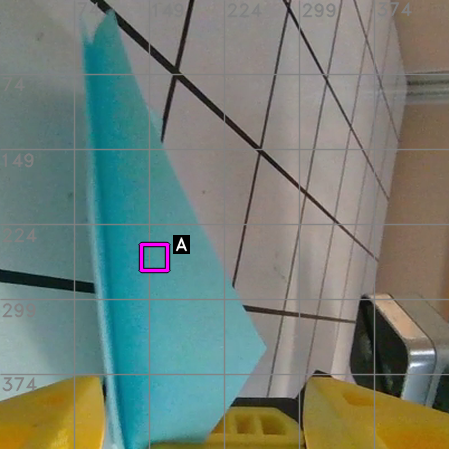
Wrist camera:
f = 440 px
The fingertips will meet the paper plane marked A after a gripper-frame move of 15 millimetres left, 3 millimetres up and 56 millimetres forward.
